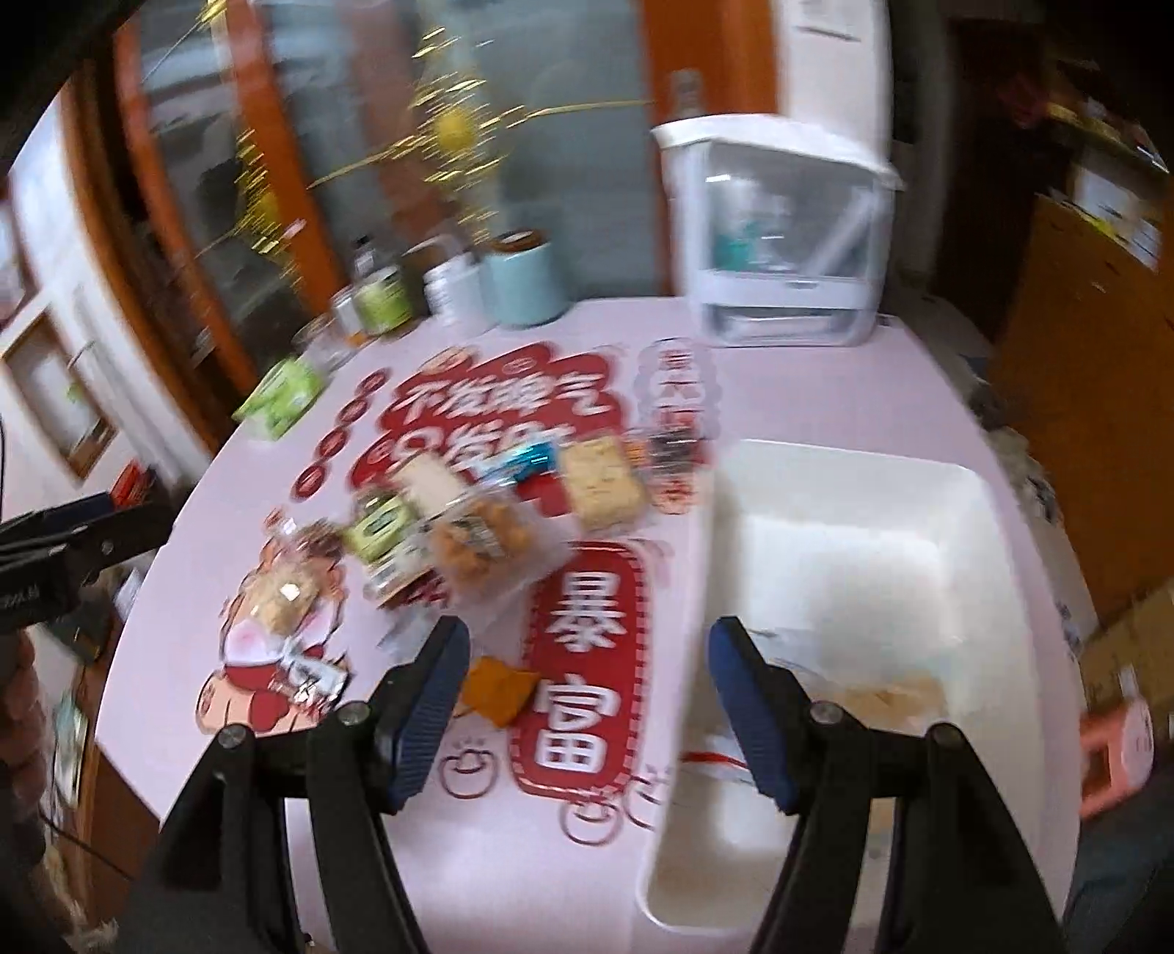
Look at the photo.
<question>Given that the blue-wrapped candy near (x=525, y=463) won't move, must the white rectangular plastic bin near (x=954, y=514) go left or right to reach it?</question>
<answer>left</answer>
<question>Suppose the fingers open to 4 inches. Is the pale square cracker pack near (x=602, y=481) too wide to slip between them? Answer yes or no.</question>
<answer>no</answer>
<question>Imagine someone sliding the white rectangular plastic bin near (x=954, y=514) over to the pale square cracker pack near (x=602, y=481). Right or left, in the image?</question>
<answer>left</answer>
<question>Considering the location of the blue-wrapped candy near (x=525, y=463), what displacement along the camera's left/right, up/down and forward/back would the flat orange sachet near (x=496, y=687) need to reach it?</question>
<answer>right: 0.1 inches, then up: 6.5 inches, then forward: 5.5 inches</answer>
